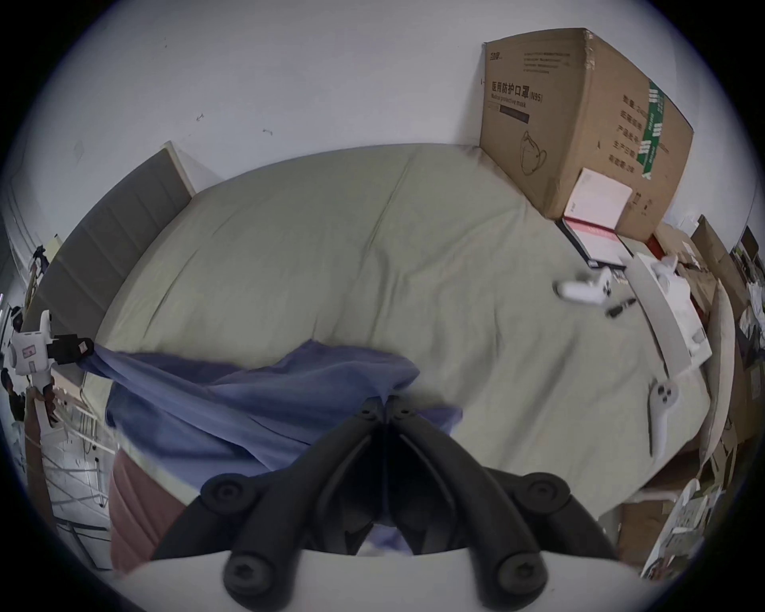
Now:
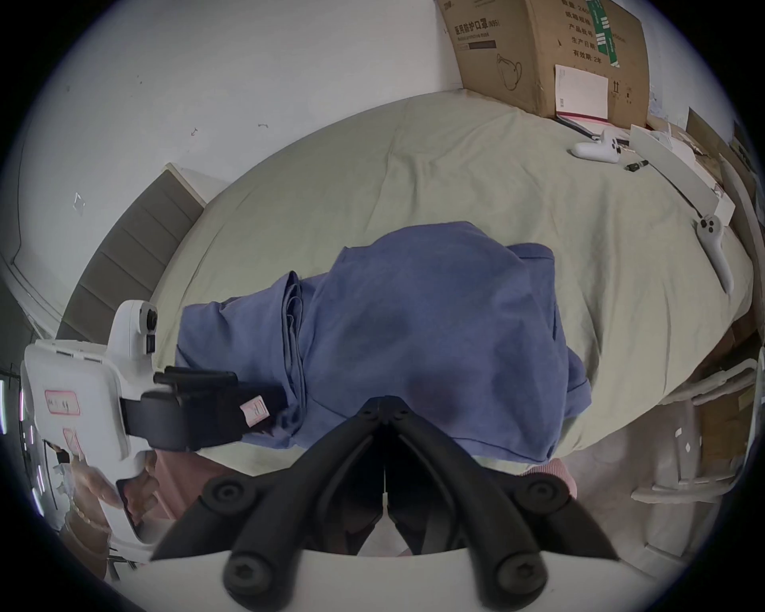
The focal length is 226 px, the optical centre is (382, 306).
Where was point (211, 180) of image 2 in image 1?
[205, 170]
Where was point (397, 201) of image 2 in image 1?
[357, 325]
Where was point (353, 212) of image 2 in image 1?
[314, 320]
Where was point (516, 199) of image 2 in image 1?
[467, 360]
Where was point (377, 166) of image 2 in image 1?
[353, 256]
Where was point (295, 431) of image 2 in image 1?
hidden
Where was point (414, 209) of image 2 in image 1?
[368, 344]
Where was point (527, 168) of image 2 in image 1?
[498, 312]
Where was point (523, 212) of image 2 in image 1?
[466, 381]
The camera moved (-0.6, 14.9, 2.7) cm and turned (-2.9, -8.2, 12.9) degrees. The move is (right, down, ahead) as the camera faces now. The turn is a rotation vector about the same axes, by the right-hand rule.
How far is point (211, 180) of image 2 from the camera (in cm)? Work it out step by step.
In image 1: (205, 170)
Lens distortion: too large to triangulate
Depth by eye ≈ 88.7 cm
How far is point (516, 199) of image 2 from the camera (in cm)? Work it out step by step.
In image 1: (467, 360)
Lens distortion: too large to triangulate
Depth by eye ≈ 21.5 cm
